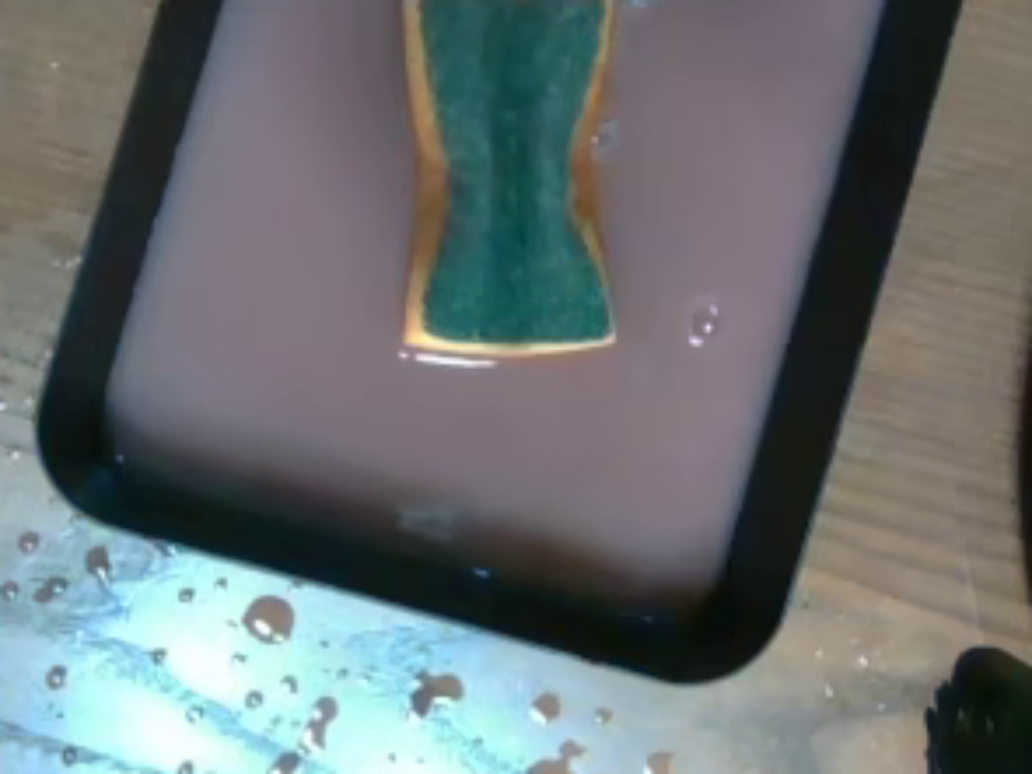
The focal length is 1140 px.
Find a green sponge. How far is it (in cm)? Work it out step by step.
Location: (509, 43)
Edge pixels: (421, 171), (592, 171)
Size in the image = 592 − 421 = 171 px
Actual size ≈ 4.4 cm
Distance = focal length × actual size / size in the image = 1140 × 4.4 / 171 = 29.3 cm
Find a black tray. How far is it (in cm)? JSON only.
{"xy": [687, 649], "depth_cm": 31.4}
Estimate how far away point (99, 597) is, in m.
0.307
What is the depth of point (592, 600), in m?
0.313
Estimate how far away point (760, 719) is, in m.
0.321
